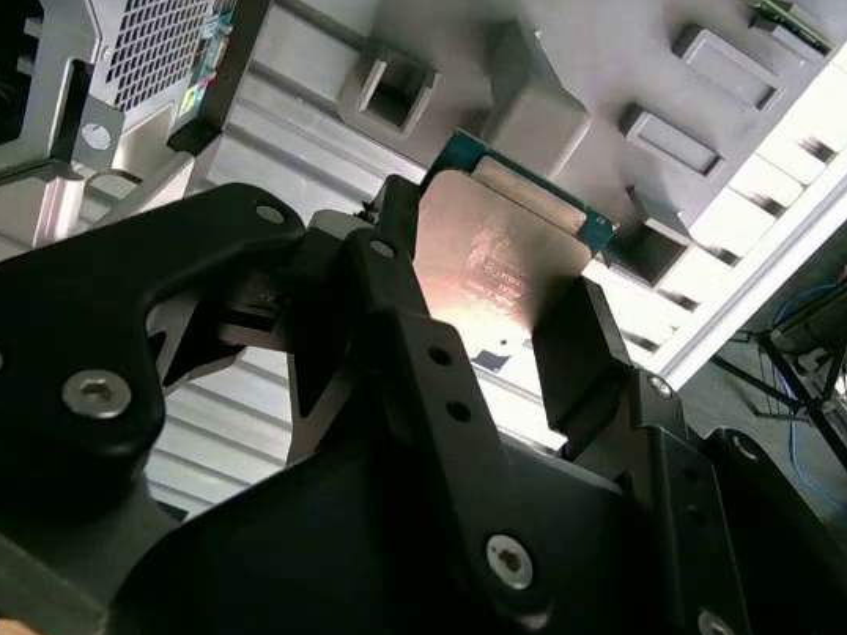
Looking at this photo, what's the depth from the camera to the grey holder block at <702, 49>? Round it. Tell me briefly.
31 centimetres, roughly.

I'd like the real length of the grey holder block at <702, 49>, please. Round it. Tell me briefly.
About 6 centimetres, I think.

